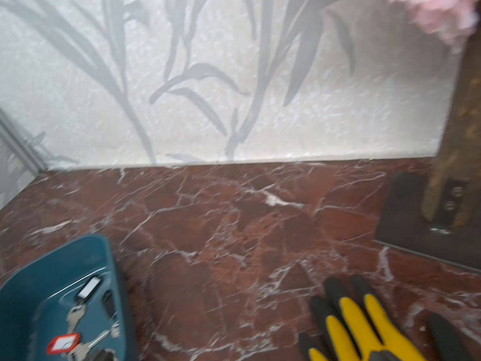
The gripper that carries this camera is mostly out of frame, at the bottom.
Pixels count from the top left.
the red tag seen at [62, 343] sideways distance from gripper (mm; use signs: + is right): -239
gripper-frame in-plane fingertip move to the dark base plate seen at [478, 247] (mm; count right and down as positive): +285, +92
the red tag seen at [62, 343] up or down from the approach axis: down
